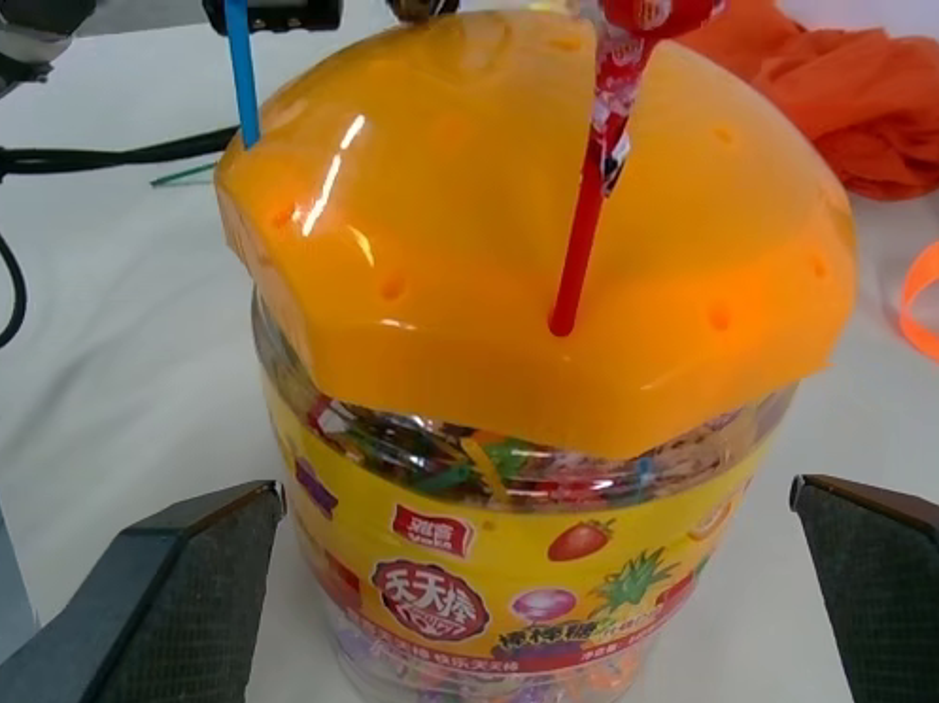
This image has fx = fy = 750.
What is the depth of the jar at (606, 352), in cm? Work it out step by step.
Physical span ≈ 13.8 cm
Endpoints: (274, 430), (855, 295)
Span in pixels = √((855 − 274)² + (430 − 295)²) = 596 px
Depth = focal length × physical span ÷ span in pixels = 750 × 13.8 ÷ 596 = 17.4 cm
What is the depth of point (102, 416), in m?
0.369
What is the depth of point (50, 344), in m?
0.396
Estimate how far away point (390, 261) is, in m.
0.133
